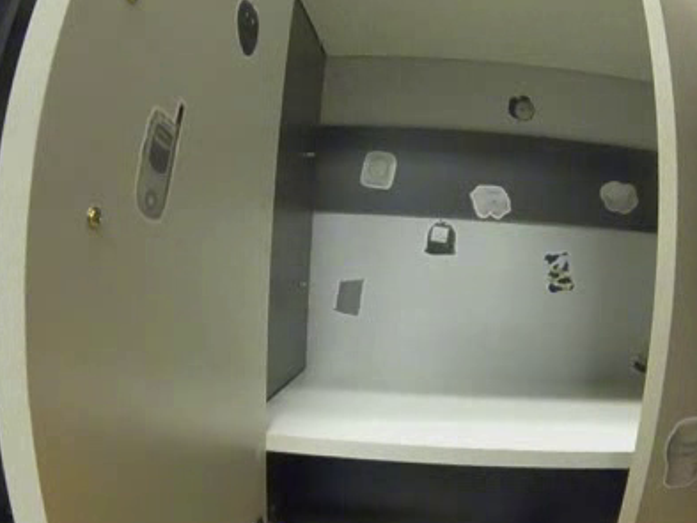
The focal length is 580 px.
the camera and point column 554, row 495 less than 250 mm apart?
nope
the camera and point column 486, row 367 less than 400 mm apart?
nope
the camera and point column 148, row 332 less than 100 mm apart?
nope
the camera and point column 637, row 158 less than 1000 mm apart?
yep
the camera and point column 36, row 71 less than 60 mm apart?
nope
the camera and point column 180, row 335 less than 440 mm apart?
yep
